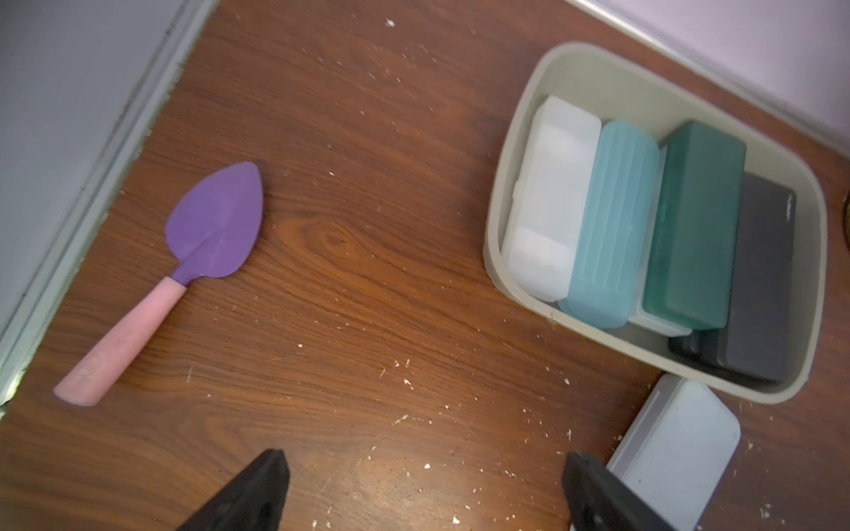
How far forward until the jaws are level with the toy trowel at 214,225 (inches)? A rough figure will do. Approx. 8 in
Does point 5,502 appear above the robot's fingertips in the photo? No
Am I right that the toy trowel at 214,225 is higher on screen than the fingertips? Yes
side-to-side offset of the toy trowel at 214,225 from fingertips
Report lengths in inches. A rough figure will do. Left by 8 in
